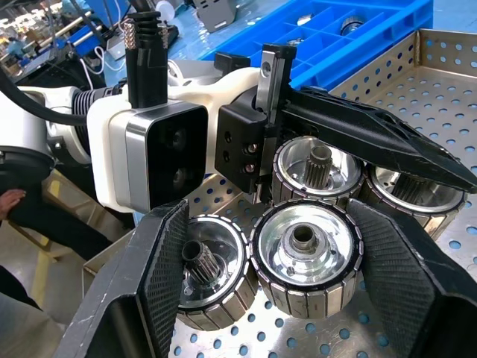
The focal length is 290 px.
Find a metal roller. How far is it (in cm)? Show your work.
Location: (307, 247)
Edges: (290, 314), (317, 200)
Size in pixels = √((317 − 290)² + (314 − 200)²) = 117 px
True size ≈ 3.8 cm
Depth = focal length × true size / size in pixels = 290 × 3.8 / 117 = 9.4 cm
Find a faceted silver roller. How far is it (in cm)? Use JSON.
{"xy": [434, 204], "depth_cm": 10.7}
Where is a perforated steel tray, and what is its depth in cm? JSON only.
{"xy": [422, 81], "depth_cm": 28.6}
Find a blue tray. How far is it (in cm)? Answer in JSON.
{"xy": [391, 24], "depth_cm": 26.8}
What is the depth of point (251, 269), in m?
0.096
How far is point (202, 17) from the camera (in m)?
0.656
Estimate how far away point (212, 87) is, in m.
0.127
